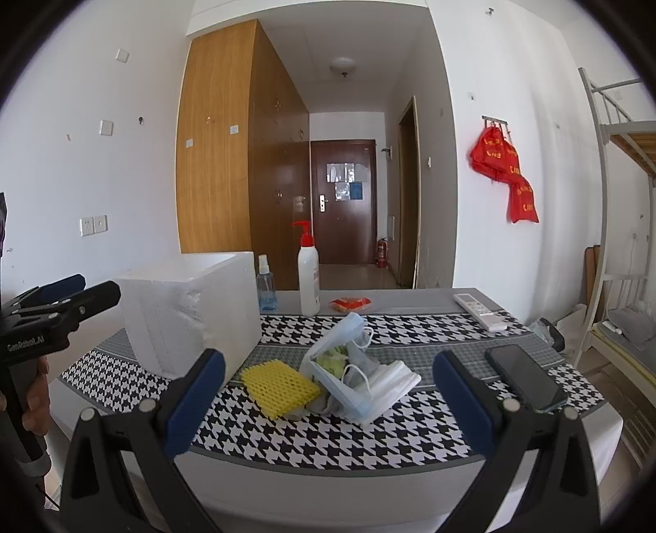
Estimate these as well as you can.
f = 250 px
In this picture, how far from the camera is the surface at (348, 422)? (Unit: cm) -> 25.4 centimetres.
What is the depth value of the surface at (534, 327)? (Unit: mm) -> Roughly 1260 millimetres.
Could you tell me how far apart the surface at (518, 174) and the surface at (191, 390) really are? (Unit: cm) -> Around 166.8 centimetres, point to point.
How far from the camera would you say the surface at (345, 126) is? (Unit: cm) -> It's roughly 345.8 centimetres from the lens.
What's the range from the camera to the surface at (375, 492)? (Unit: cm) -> It's 16.1 centimetres away.
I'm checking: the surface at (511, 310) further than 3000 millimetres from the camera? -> No.
